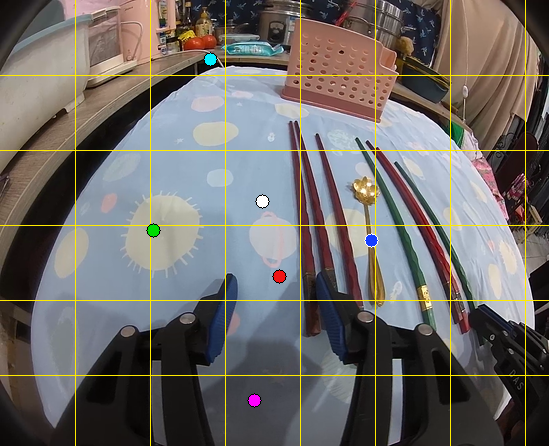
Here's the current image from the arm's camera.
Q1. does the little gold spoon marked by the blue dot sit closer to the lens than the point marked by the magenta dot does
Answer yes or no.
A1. no

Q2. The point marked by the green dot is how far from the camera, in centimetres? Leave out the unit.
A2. 13.6

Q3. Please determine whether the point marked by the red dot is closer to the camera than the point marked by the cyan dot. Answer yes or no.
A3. yes

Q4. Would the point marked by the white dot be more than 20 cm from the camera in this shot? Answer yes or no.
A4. no

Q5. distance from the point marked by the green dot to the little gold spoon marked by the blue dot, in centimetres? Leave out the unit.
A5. 16.7

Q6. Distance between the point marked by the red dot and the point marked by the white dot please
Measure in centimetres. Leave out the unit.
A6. 6.3

